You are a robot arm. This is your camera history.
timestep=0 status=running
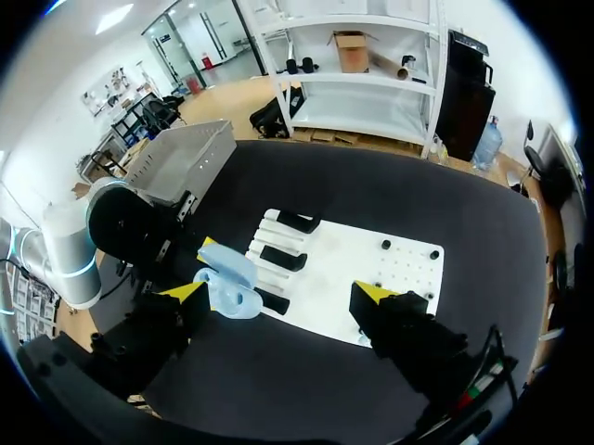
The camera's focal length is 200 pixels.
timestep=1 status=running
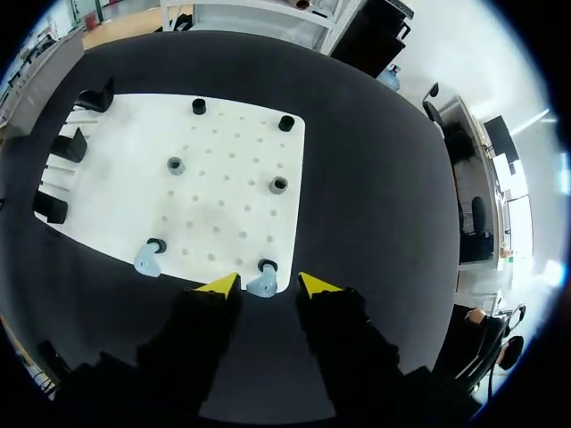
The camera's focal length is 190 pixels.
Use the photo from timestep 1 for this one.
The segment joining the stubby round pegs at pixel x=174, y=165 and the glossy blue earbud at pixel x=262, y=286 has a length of 10.6 cm.
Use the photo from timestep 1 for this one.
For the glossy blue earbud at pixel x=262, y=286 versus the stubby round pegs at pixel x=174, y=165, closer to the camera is the glossy blue earbud.
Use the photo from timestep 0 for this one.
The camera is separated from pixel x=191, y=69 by 285.6 cm.
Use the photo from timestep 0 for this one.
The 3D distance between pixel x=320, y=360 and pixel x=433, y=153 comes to 150.4 cm.
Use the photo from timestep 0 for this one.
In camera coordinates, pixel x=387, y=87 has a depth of 125.3 cm.
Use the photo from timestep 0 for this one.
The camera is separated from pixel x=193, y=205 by 38.0 cm.
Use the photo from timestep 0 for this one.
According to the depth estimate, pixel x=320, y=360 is 20.1 cm from the camera.
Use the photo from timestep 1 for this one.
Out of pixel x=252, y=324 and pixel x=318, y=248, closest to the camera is pixel x=252, y=324.
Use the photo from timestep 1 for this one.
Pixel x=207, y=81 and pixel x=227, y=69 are 3.3 cm apart.
